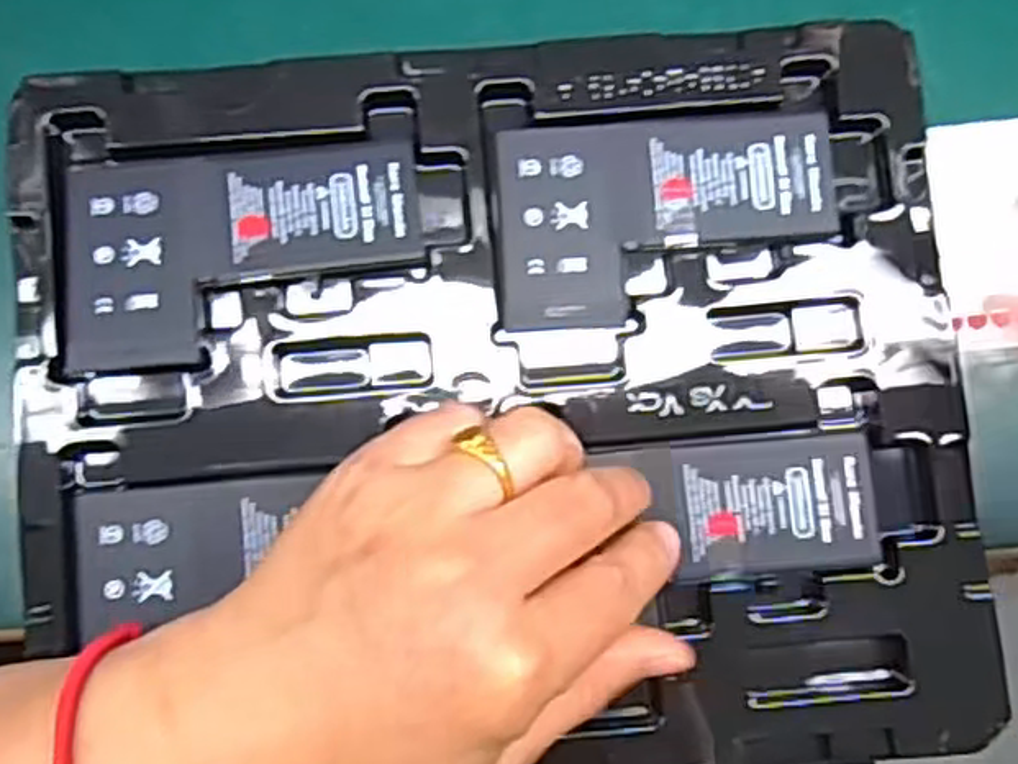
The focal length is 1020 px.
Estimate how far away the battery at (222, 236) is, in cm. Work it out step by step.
Endpoints: (64, 271), (425, 245)
True size ≈ 10.7 cm
Size in the image = √((425 - 64)² + (271 - 245)²) = 362 px
Distance = focal length × true size / size in the image = 1020 × 10.7 / 362 = 30.1 cm
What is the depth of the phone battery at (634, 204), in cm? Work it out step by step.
Endpoints: (497, 234), (838, 209)
True size ≈ 10.5 cm
Size in the image = √((838 - 497)² + (234 - 209)²) = 342 px
Distance = focal length × true size / size in the image = 1020 × 10.5 / 342 = 31.3 cm
